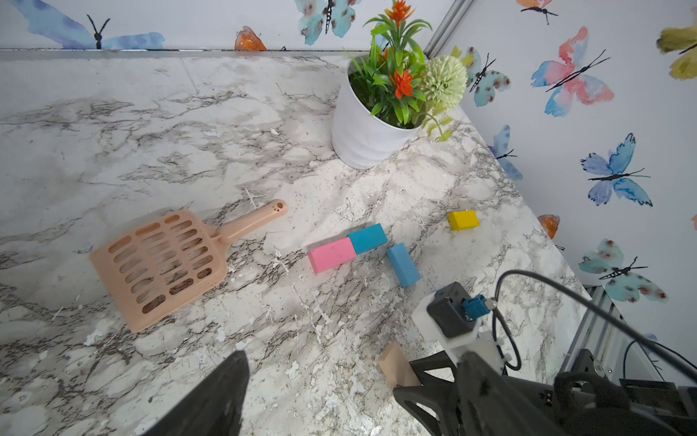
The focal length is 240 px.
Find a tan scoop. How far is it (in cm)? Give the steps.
Pixel: (165, 262)
Edges: (176, 211), (218, 284)
Size in pixels = sqrt((218 - 176)^2 + (284 - 211)^2) = 84 px
Real size: about 8.5 cm
Depth = focal length * real size / size in pixels = 240 * 8.5 / 84 = 24.3 cm
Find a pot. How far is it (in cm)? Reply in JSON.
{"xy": [366, 140], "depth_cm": 34.0}
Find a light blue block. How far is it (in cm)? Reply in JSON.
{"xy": [398, 253], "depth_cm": 36.9}
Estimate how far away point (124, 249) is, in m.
0.234
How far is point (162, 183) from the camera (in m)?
0.287
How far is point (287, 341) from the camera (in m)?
0.279
